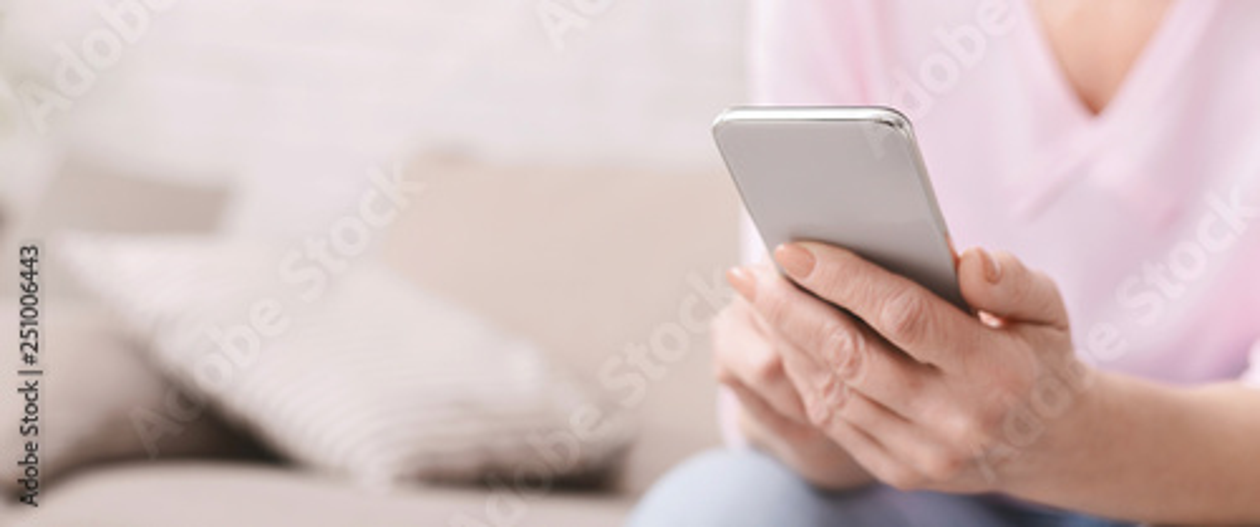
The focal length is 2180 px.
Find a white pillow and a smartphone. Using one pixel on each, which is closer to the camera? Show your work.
White pillow: at (349, 361), depth: about 155.8 cm
Smartphone: at (840, 185), depth: about 88.5 cm
Comparison: 88.5 < 155.8
Closer: smartphone
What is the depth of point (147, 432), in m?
1.583
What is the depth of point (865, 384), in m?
0.942
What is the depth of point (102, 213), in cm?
212.3
